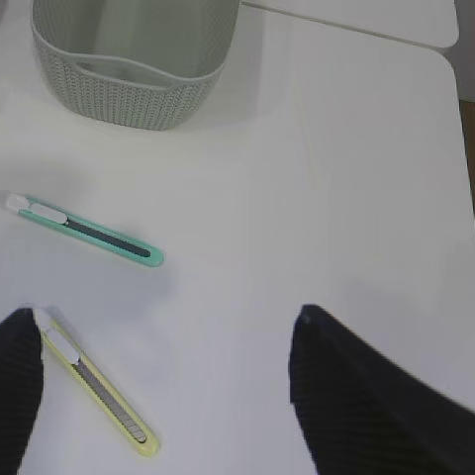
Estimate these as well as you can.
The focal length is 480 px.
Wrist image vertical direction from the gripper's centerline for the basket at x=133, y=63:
up
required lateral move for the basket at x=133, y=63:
left
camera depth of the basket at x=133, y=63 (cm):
34.0
